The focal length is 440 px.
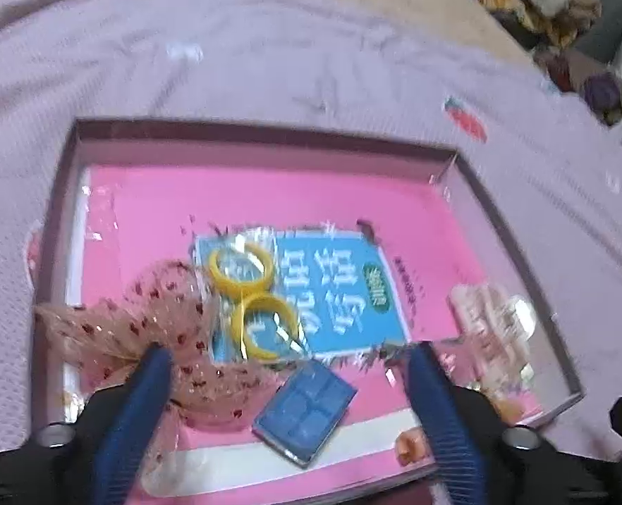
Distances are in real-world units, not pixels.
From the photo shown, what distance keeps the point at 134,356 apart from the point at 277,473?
3.42 inches

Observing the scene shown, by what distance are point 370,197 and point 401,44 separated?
32.1 cm

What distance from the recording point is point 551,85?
67.5cm

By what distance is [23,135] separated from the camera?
0.799 feet

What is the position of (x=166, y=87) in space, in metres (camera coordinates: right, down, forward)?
(-0.115, -0.133, 0.318)

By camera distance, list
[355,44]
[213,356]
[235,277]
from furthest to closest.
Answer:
[355,44]
[235,277]
[213,356]

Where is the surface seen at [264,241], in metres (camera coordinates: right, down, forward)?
(-0.028, -0.007, 0.260)

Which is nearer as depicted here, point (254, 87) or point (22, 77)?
point (22, 77)

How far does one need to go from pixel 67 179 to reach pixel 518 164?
435mm

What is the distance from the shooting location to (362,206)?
0.32 metres

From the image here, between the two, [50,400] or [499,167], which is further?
[499,167]

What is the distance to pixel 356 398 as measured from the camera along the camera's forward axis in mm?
225

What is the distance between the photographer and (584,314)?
0.33 metres

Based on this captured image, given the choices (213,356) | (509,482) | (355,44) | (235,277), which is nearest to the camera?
(509,482)

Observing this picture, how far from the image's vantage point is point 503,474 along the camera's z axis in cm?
7.0

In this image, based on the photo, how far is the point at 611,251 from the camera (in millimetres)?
411

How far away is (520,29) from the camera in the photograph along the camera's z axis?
4.756 feet

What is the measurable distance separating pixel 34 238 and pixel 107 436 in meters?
0.19

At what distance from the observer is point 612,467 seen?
0.221 feet

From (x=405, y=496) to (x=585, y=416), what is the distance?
185mm

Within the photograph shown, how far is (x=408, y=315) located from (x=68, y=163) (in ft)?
0.75

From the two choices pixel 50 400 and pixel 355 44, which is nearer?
pixel 50 400

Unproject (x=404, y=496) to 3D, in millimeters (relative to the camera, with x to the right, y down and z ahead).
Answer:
(47, 118, 184)
